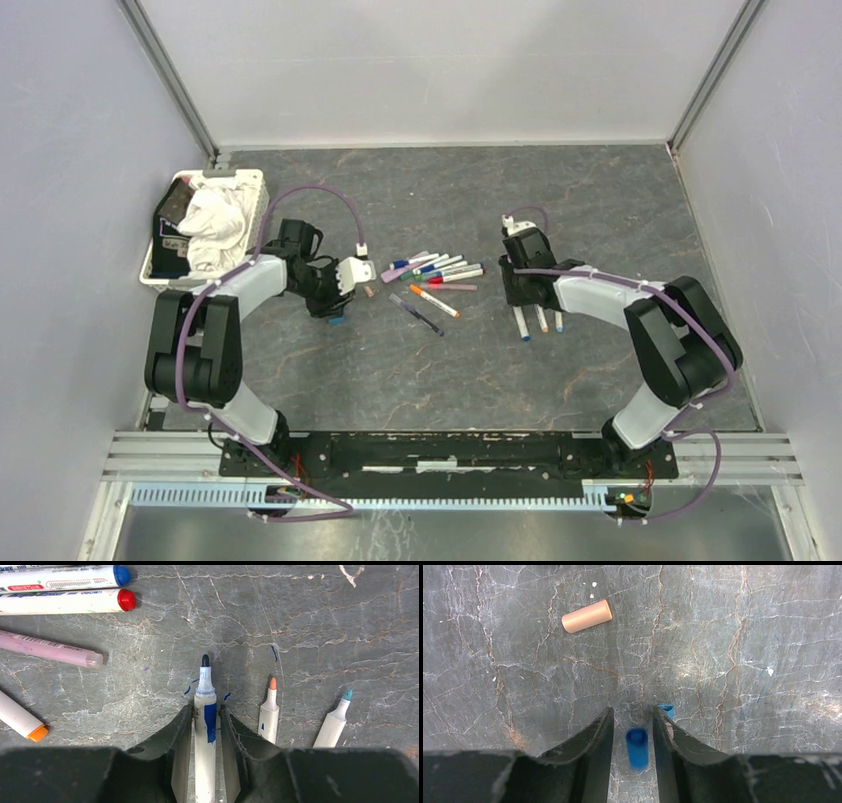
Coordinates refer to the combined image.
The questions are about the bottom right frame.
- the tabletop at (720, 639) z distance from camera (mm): 142
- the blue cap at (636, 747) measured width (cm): 1.6
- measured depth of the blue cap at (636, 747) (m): 0.164
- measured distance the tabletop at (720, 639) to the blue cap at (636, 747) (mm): 98
